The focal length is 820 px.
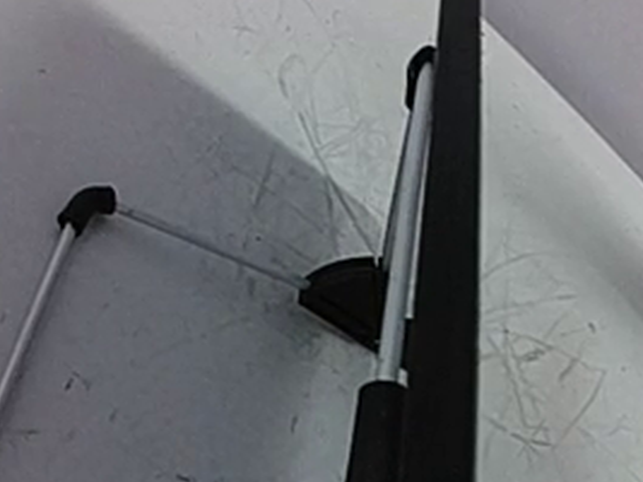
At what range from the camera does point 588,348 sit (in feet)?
1.500

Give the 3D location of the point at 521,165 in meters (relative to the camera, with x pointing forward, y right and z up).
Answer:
(0.528, 0.131, 0.051)

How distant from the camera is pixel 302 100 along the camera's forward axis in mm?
428

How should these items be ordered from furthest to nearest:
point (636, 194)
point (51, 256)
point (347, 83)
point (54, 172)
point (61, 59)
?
point (636, 194) → point (347, 83) → point (61, 59) → point (54, 172) → point (51, 256)

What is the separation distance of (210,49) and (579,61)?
0.361 meters

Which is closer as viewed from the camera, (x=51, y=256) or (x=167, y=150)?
(x=51, y=256)

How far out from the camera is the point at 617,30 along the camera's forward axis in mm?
621

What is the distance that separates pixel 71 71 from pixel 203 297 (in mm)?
119

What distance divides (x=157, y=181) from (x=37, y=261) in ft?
0.235

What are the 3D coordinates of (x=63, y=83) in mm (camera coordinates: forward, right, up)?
(338, -111, 69)

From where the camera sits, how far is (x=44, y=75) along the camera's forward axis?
33.4 centimetres

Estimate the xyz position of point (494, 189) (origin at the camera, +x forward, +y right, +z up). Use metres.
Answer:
(0.494, 0.105, 0.032)

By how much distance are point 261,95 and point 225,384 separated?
16.9 centimetres

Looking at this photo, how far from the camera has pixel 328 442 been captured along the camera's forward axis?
0.310m

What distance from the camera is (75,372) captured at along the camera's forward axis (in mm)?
267

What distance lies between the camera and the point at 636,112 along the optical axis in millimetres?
646

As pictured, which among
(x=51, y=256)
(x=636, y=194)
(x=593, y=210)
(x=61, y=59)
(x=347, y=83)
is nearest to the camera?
(x=51, y=256)

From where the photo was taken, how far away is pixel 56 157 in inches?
12.33

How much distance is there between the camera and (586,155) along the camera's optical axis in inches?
23.59

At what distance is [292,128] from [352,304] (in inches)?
4.24

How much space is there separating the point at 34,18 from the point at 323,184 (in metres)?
0.158

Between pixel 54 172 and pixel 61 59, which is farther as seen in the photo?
pixel 61 59
